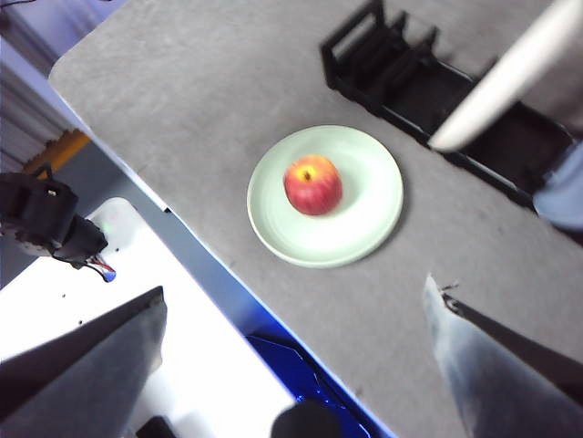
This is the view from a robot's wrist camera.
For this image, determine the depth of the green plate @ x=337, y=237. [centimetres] 52.0 cm
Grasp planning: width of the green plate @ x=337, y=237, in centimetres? 19.9 cm
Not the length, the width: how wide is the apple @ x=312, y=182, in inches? 2.7 in
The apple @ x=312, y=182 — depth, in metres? 0.482 m
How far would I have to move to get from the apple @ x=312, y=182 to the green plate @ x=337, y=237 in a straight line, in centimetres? 8.3 cm
